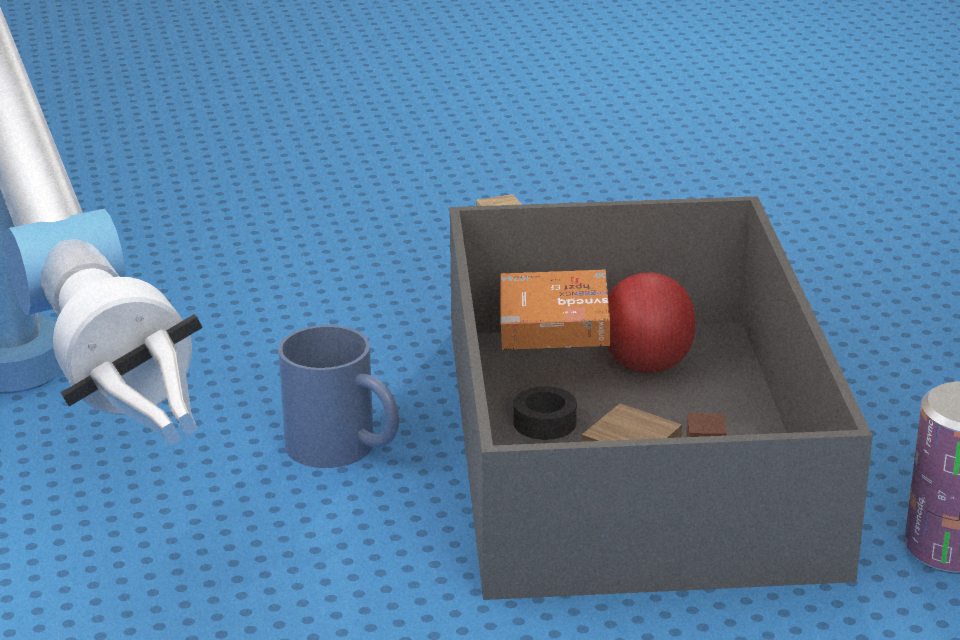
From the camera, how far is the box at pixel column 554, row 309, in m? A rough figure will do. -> Looks like 1.5 metres.
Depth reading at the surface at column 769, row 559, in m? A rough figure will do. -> It's about 1.3 metres away.
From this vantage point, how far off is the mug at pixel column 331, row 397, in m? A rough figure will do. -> 1.4 metres.
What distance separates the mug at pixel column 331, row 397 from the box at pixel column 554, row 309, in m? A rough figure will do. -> ~0.2 metres
